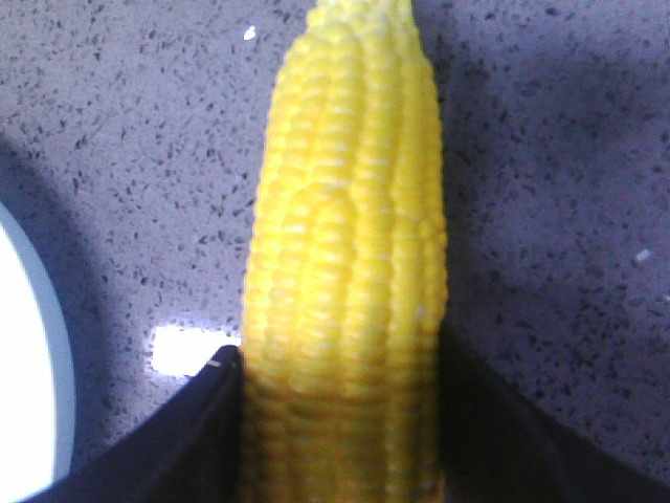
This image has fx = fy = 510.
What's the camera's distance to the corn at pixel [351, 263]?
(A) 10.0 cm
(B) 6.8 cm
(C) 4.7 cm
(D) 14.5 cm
(A) 10.0 cm

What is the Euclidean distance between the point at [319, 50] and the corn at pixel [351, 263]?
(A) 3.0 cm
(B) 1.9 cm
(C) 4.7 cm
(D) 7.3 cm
(C) 4.7 cm

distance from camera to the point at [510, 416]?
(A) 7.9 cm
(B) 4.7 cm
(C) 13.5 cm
(A) 7.9 cm

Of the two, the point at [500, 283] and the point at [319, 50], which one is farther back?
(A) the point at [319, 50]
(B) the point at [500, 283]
(B) the point at [500, 283]

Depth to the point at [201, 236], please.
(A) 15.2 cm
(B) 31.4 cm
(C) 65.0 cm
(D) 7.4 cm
(A) 15.2 cm

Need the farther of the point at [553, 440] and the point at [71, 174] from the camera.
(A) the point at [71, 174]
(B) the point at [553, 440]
(A) the point at [71, 174]

